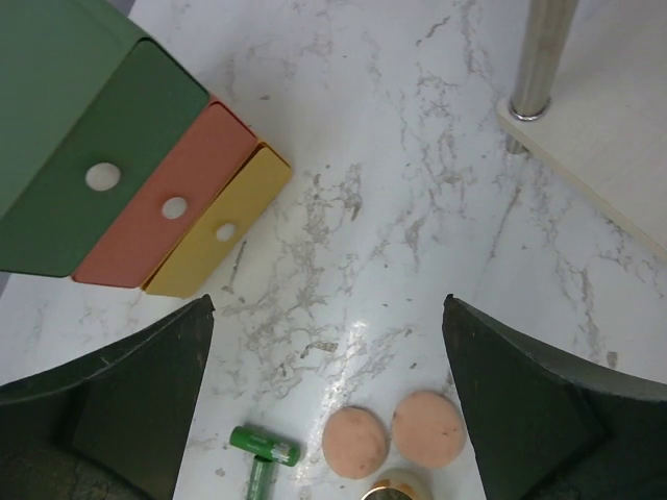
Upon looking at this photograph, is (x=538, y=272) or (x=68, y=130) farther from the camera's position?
(x=538, y=272)

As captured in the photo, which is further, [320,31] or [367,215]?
[320,31]

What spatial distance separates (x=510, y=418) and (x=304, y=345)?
0.321m

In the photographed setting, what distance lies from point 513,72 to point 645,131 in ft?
0.469

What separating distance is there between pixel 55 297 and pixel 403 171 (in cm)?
47.5

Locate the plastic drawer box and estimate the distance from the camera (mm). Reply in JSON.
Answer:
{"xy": [136, 146], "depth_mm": 287}

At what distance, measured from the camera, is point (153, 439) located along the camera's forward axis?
3.94 inches

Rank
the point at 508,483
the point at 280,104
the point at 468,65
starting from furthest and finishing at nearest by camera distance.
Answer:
the point at 280,104, the point at 468,65, the point at 508,483

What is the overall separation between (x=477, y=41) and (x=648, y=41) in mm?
151

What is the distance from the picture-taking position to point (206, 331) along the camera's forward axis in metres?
0.144

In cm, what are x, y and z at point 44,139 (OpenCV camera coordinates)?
(-18.5, -7.2, 26.0)

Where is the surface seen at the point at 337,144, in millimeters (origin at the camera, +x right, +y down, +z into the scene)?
(6, -114, 436)

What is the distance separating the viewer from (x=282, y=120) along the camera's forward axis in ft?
1.530

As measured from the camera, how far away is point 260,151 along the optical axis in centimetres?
37.8

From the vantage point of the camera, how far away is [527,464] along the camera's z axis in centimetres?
8.7

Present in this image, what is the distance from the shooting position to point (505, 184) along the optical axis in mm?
369

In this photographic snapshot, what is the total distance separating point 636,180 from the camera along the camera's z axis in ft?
0.920

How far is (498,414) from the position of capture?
0.330ft
